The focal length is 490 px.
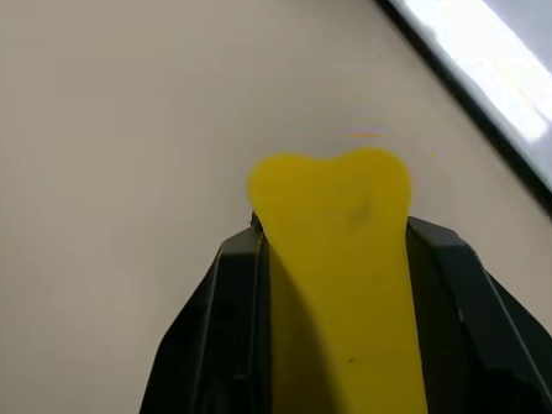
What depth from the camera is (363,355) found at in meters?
0.082

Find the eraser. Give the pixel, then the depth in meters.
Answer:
[342, 272], 0.089 meters

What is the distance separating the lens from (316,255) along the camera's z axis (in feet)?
0.296

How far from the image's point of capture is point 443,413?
0.071 meters

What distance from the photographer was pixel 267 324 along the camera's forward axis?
0.258 feet

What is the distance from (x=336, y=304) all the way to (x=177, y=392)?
0.034 metres

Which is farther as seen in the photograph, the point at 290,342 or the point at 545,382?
the point at 290,342

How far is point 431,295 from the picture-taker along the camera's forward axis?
7.8cm

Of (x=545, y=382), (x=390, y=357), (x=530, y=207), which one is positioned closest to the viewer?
(x=545, y=382)

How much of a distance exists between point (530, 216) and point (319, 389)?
0.114 metres

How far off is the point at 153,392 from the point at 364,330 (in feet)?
0.124

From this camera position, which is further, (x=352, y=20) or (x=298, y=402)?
(x=352, y=20)

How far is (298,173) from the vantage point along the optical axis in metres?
0.097

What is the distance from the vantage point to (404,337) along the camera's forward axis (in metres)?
0.084

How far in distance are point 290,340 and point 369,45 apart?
13.8 centimetres

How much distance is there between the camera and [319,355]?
0.271ft

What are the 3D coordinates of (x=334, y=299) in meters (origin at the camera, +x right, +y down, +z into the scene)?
(0.010, 0.016, 0.087)

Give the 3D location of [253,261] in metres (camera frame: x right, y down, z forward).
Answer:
(-0.004, 0.009, 0.080)
